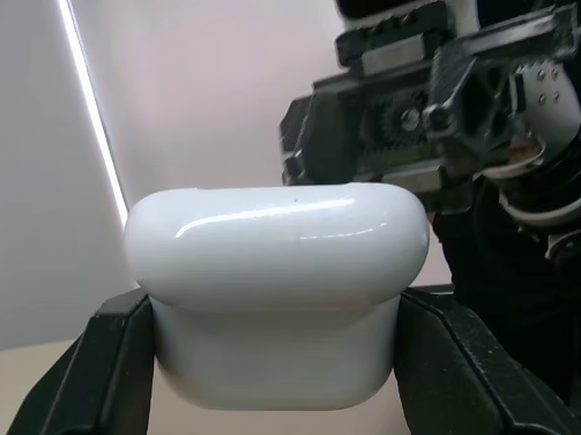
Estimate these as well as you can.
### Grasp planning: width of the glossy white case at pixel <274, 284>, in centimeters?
4.6

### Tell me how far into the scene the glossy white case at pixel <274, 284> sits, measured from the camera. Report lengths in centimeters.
7.7

